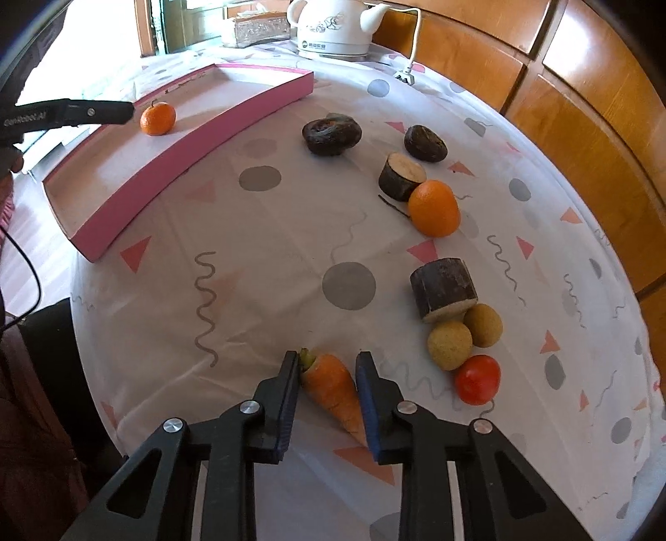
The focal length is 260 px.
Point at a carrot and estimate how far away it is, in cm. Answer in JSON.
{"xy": [333, 389], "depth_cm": 10.7}
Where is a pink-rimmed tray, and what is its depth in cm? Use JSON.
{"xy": [200, 137], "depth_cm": 15.5}
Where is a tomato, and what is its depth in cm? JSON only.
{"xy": [477, 380], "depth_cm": 11.3}
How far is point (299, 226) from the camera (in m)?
0.157
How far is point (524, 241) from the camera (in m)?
0.190
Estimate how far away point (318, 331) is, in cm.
13.1
